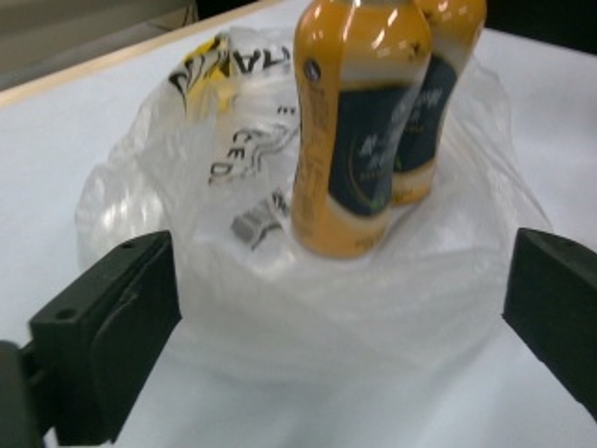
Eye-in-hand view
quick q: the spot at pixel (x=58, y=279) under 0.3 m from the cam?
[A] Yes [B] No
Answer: [A] Yes
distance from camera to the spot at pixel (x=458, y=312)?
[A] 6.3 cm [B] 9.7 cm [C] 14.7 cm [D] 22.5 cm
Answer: [D] 22.5 cm
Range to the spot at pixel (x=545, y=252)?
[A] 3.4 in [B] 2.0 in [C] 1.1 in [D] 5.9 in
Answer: [A] 3.4 in
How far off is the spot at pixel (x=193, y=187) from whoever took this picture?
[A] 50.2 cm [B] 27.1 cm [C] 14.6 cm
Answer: [B] 27.1 cm
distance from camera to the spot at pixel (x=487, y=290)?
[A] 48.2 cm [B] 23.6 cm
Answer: [B] 23.6 cm
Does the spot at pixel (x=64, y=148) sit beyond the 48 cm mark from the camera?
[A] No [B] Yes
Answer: [A] No
